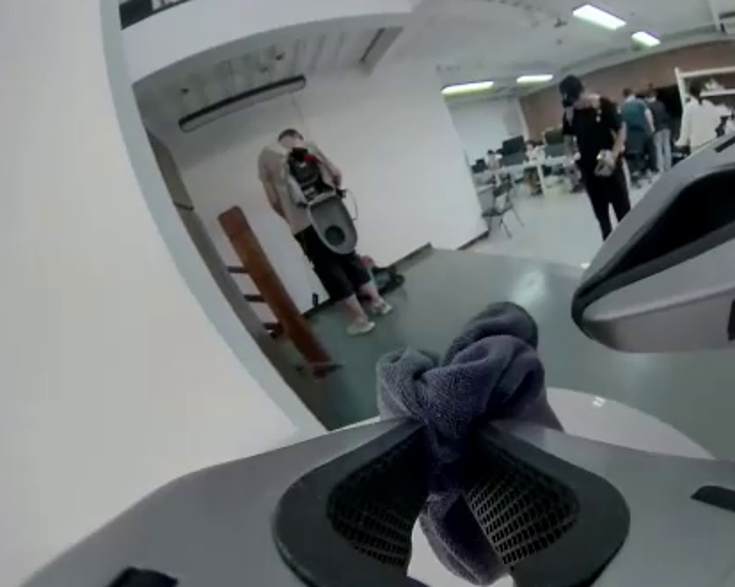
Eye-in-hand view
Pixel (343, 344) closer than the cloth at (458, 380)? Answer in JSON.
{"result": false}

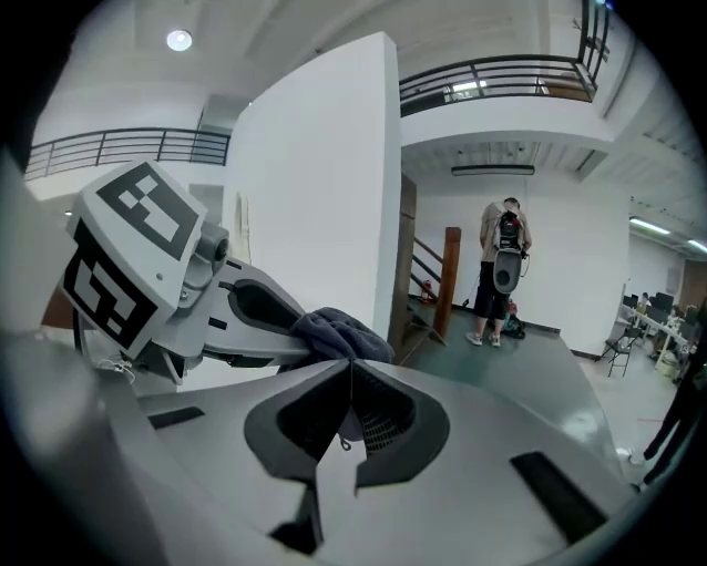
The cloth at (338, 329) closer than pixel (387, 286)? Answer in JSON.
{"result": true}

